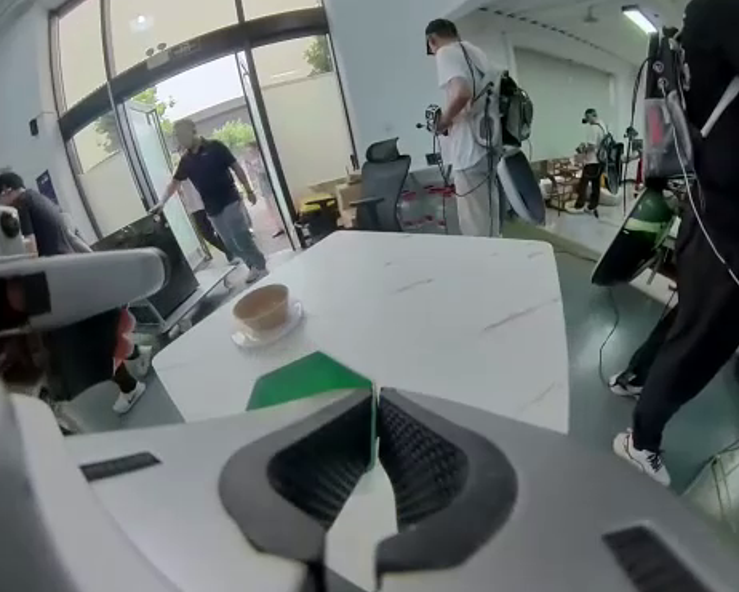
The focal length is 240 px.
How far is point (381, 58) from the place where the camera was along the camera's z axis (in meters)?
1.874

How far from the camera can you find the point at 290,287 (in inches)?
23.21

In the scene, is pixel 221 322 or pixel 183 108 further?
pixel 183 108

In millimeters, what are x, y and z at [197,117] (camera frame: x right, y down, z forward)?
(-2048, -2015, 2045)

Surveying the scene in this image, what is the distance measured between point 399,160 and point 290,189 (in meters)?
1.630

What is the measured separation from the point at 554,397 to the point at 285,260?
2858 mm

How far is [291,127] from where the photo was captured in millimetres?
2311

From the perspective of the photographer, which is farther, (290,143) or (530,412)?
(290,143)

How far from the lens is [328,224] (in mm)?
2561

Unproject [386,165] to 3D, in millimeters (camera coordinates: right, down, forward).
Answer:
(121, -978, 1655)

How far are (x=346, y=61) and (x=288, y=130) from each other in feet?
3.250

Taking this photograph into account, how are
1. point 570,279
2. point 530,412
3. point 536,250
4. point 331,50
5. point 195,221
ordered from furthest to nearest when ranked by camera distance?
1. point 195,221
2. point 331,50
3. point 570,279
4. point 536,250
5. point 530,412

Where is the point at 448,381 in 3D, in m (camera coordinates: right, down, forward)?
(0.100, 0.111, 0.295)

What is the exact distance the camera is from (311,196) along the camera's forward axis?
108.92 inches

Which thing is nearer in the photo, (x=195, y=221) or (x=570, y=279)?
(x=570, y=279)

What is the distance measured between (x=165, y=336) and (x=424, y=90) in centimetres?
375.5

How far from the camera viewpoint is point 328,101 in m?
2.258

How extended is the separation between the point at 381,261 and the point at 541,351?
413 millimetres

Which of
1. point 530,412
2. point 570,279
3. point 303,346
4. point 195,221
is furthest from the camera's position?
point 195,221

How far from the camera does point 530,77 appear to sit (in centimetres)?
224.8

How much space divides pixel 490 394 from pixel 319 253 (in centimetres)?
60.7

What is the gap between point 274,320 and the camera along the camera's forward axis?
1.445ft

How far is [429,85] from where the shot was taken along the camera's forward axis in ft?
6.916
